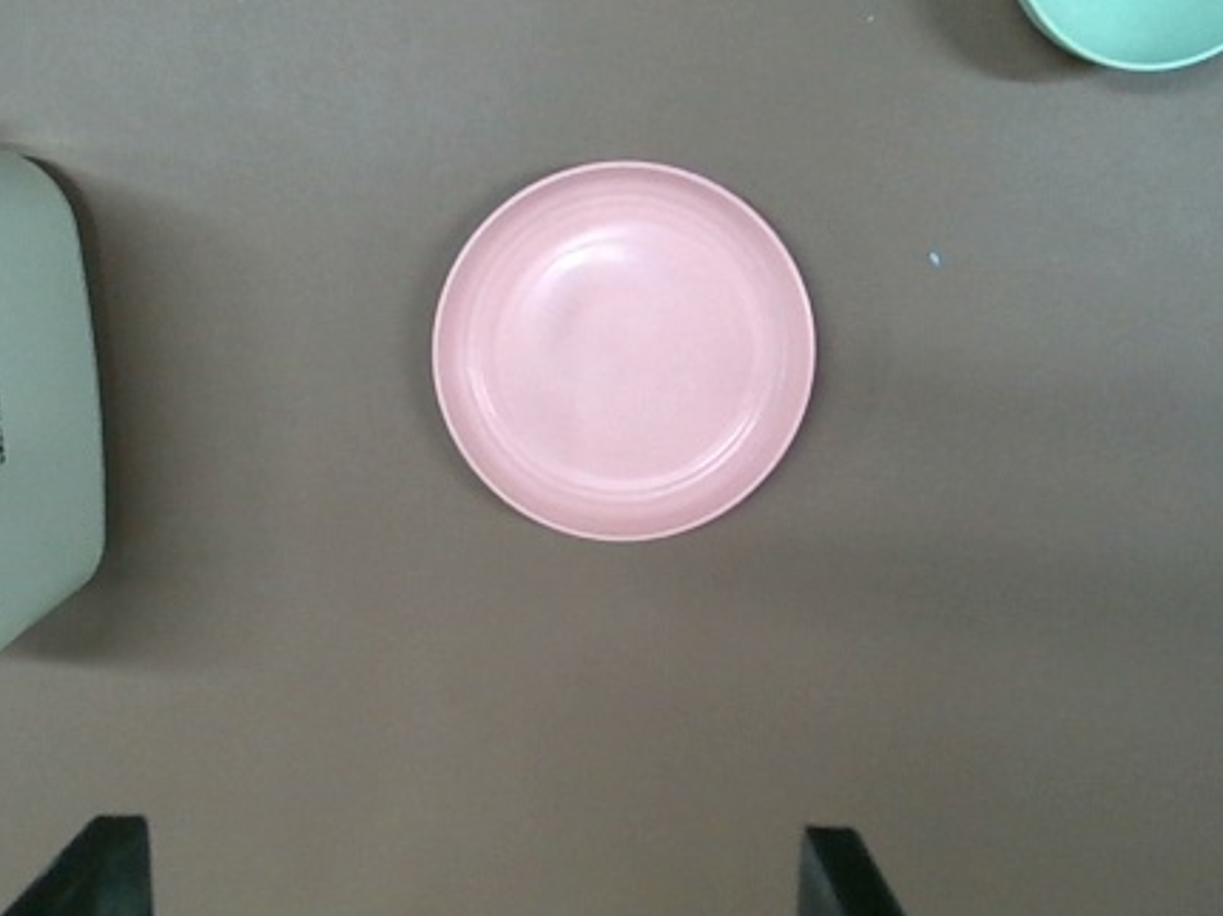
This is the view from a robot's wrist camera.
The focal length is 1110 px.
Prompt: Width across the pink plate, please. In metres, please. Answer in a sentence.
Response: My estimate is 0.201 m.

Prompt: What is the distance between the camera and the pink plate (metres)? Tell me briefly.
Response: Roughly 0.594 m.

